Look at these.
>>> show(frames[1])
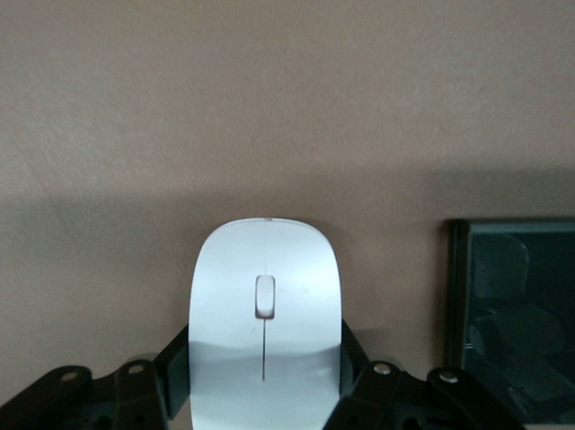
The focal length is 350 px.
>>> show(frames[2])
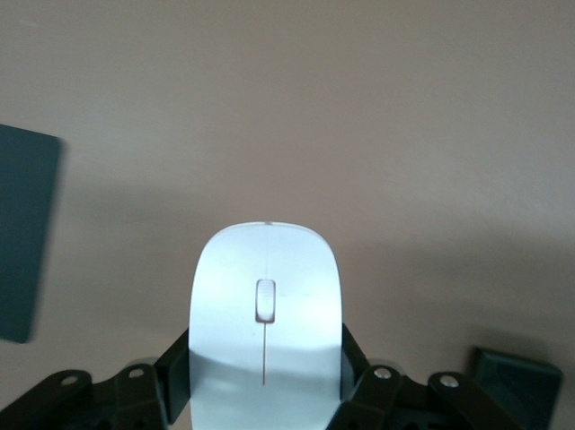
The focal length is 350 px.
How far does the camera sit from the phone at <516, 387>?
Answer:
approx. 0.30 m
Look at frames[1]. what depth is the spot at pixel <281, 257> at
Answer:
approx. 0.13 m
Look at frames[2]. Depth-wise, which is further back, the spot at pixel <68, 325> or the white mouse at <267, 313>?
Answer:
the spot at pixel <68, 325>
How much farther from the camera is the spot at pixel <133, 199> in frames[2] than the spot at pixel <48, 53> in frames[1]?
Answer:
0.19 m
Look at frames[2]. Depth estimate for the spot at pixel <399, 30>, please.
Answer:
approx. 0.30 m
